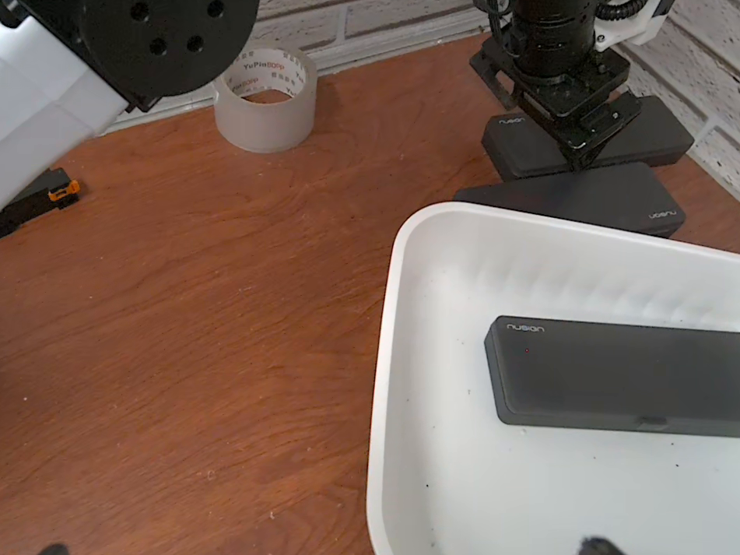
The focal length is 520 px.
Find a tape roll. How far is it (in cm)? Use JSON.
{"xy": [264, 128], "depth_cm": 47.2}
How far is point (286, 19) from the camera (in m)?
0.579
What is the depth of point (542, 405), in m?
0.335
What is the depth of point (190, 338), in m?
0.382
